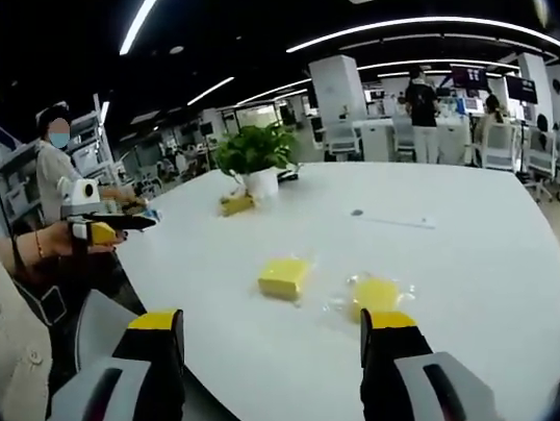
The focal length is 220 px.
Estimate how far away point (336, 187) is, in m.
0.89
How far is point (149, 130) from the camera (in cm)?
499.6
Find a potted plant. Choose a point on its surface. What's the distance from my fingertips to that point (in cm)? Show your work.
Where the fingertips would meet: pixel (289, 305), depth ≈ 12.8 cm
Potted plant: pixel (252, 153), depth ≈ 80.9 cm
Ahead = object depth - fingertip depth = 80.9 - 12.8 = 68.1 cm
Right of the fingertips ≈ -8.2 cm
Down from the fingertips ≈ -29.2 cm
Distance = √(ahead² + right² + down²) = √(68.1² + (-8.2)² + (-29.2)²) = 74.5 cm
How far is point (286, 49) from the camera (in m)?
3.65
